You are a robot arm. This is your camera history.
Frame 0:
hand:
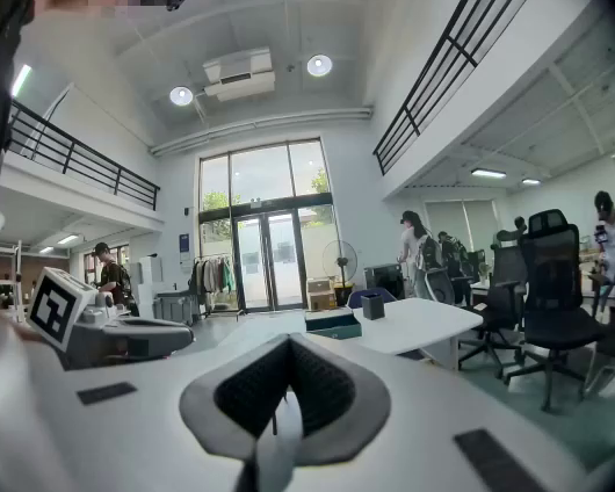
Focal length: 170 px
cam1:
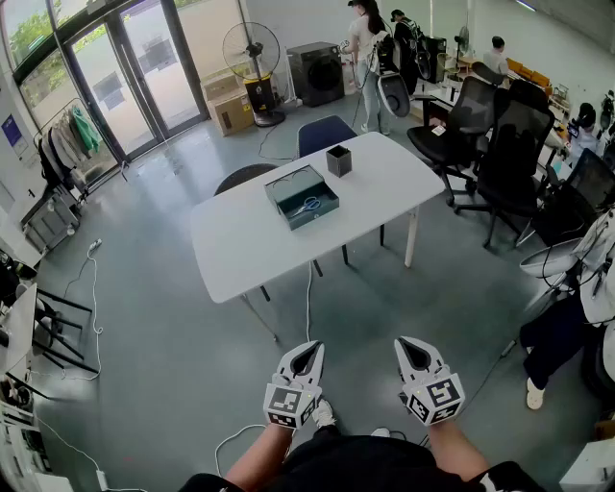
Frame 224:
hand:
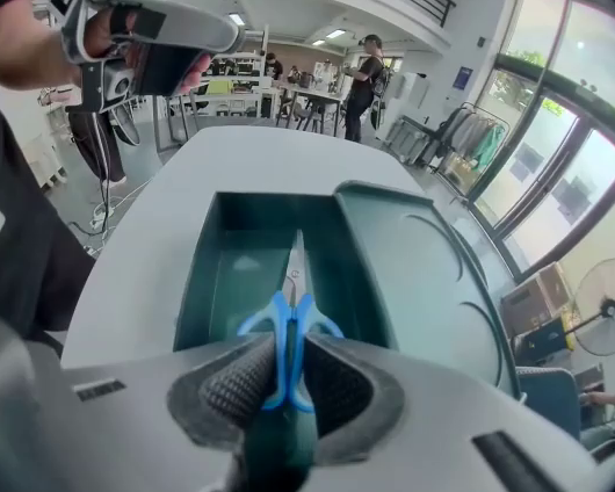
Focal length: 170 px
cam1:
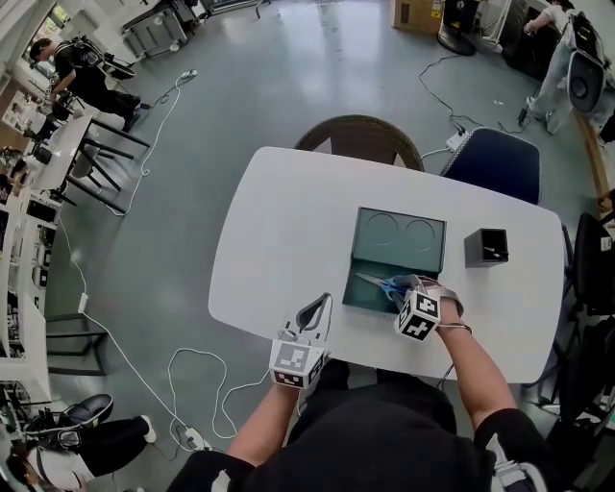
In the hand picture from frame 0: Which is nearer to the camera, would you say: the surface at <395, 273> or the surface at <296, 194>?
surface at <395, 273>

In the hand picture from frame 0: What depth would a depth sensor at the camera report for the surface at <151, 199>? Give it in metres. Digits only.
3.74

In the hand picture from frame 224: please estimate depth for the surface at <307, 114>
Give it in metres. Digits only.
1.95

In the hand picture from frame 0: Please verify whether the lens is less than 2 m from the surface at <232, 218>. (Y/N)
N

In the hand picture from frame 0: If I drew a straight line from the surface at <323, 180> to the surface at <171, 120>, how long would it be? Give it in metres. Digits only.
4.97

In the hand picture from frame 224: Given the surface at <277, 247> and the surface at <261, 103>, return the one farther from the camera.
surface at <261, 103>

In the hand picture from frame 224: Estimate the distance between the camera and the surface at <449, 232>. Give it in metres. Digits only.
0.18

